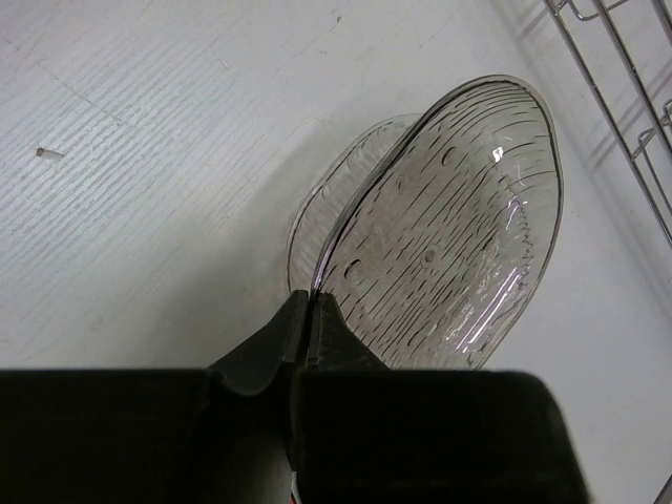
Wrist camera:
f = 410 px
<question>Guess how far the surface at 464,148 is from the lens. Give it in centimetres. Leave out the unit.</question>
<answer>17.9</answer>
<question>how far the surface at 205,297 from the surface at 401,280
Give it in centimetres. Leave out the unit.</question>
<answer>9.5</answer>
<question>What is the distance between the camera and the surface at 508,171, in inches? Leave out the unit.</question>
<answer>7.7</answer>
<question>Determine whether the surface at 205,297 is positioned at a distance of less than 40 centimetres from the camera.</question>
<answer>Yes.</answer>
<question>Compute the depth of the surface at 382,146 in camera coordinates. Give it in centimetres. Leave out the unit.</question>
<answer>22.5</answer>
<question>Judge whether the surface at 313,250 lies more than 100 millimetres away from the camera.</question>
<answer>Yes.</answer>
